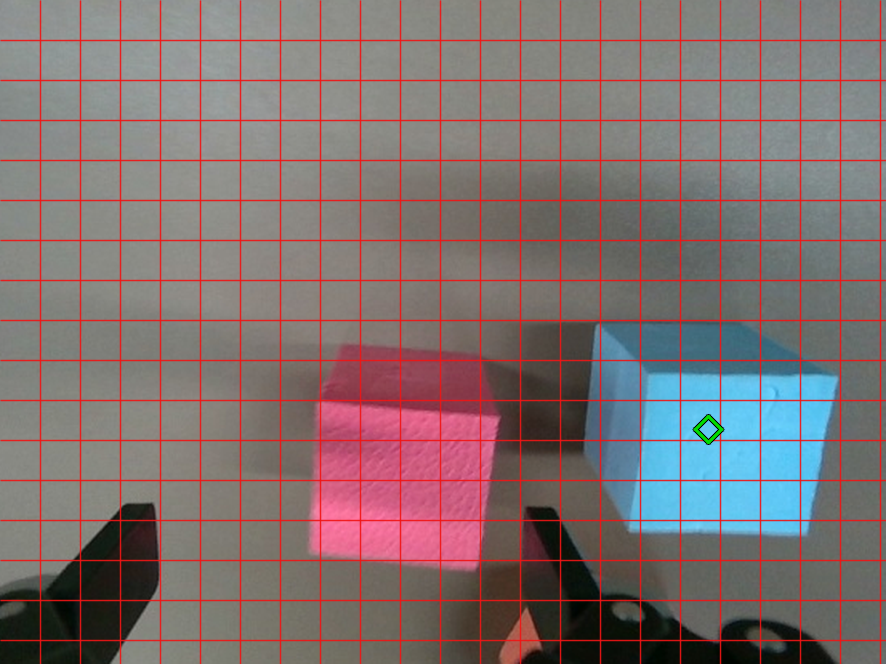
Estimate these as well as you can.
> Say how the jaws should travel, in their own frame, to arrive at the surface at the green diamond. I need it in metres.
0.120 metres to the right, then 0.018 metres up, then 0.043 metres forward
